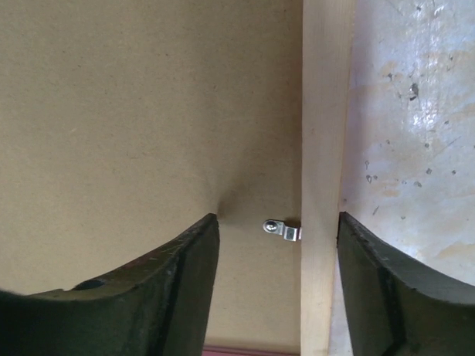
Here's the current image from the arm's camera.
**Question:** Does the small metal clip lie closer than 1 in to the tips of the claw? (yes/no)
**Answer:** Yes

